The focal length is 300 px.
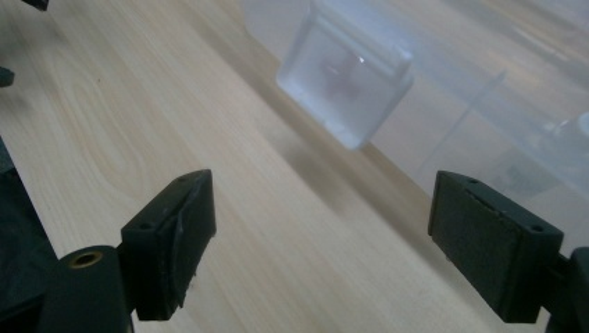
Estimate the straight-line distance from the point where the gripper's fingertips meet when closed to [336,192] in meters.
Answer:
0.098

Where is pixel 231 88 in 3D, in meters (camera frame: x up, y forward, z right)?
(0.064, 0.249, -0.052)

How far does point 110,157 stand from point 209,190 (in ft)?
0.571

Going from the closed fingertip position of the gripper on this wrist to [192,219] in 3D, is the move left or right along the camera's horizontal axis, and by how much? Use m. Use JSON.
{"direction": "left", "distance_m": 0.036}

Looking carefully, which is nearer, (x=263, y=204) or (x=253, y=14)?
(x=263, y=204)

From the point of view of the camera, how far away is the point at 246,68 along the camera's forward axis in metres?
0.256

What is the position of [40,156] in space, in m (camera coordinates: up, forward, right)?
(0.008, 0.229, -0.193)

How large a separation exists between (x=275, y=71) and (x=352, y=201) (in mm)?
127

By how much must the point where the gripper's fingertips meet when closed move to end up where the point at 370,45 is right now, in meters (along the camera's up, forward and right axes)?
(0.062, 0.025, 0.026)

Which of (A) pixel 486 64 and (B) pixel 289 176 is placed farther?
(A) pixel 486 64

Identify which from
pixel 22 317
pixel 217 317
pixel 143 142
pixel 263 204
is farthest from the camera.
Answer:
pixel 143 142

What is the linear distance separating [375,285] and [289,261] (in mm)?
54

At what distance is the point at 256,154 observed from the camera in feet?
0.728

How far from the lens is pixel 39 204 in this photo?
212 millimetres

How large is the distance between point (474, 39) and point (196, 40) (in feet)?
0.804

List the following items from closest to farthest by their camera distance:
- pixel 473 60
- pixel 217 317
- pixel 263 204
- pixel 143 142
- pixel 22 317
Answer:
pixel 22 317, pixel 217 317, pixel 263 204, pixel 143 142, pixel 473 60

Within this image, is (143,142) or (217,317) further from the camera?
(143,142)

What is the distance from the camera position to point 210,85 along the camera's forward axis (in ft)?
0.822

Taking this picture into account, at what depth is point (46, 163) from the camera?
0.226 meters

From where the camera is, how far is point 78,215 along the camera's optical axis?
0.680 ft

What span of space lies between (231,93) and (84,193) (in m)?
0.130

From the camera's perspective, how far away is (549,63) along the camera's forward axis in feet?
0.811

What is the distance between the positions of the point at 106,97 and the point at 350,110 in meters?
0.209

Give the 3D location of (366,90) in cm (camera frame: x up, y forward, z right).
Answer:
(3.8, 15.1, 3.6)

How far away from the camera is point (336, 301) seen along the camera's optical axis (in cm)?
17.9

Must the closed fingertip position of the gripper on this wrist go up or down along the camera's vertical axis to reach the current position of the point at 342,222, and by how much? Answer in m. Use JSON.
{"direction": "down", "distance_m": 0.031}

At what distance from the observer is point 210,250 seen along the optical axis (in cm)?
19.4
